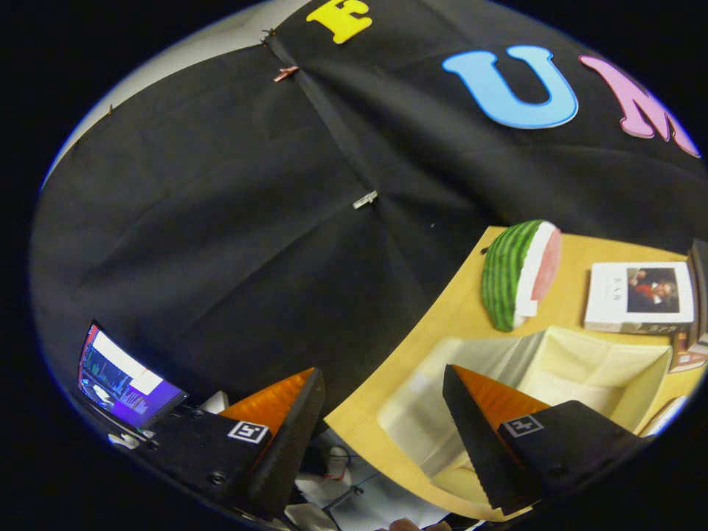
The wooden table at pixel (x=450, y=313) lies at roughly 571 mm from the camera.
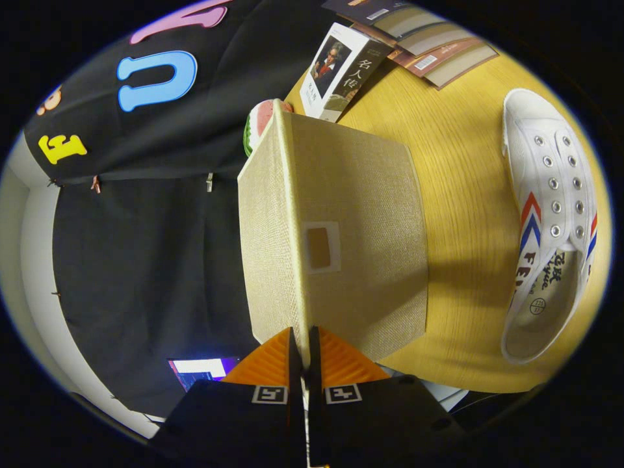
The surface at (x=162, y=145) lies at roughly 756 mm from the camera.
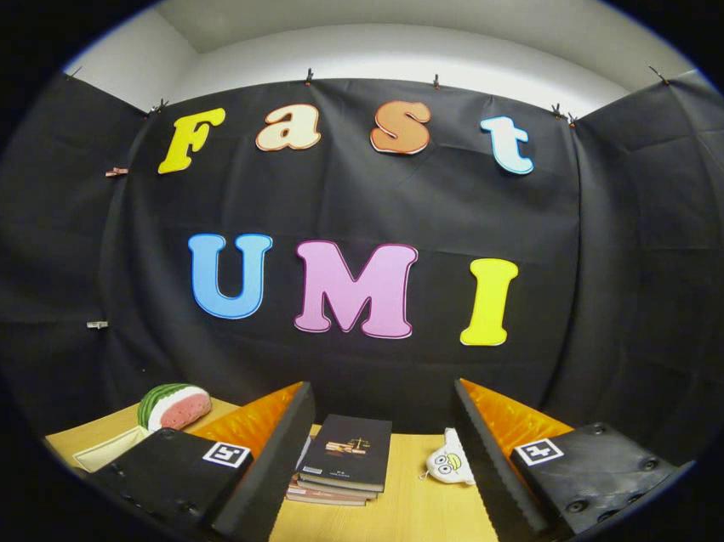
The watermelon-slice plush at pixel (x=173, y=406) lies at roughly 553 mm from the camera.
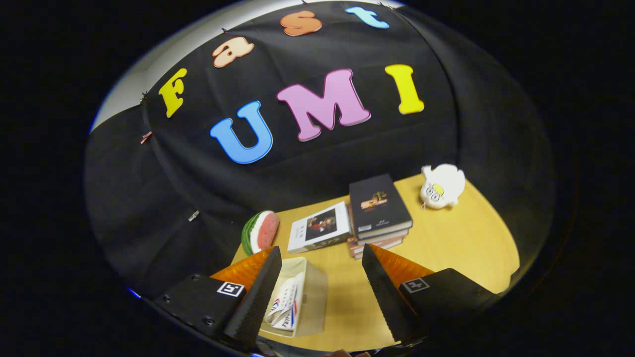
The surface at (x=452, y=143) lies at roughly 721 mm from the camera.
